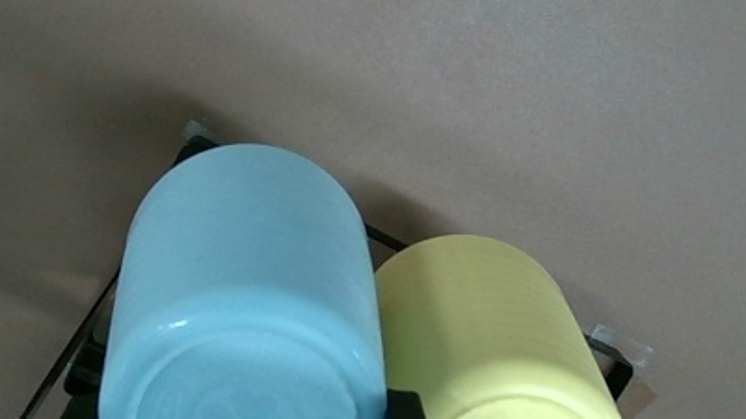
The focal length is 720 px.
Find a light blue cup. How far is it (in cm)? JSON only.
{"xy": [242, 388], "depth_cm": 13.8}
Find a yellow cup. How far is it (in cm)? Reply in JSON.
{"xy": [482, 336], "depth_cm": 19.4}
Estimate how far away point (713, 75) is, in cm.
31.2
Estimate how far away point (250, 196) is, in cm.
17.3
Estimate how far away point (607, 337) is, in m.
0.336
